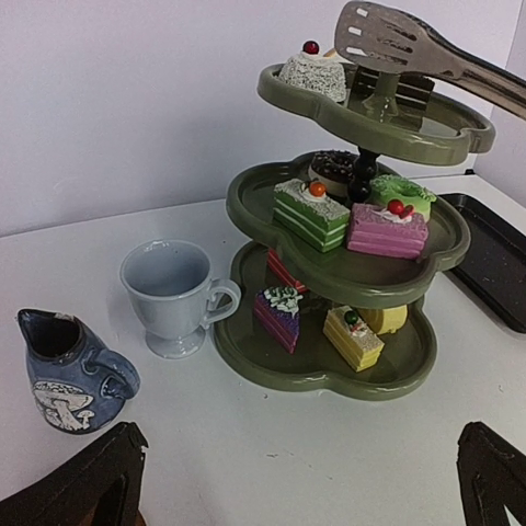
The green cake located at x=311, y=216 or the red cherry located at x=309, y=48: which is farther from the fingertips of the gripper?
the red cherry

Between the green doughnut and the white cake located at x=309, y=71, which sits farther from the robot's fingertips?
the green doughnut

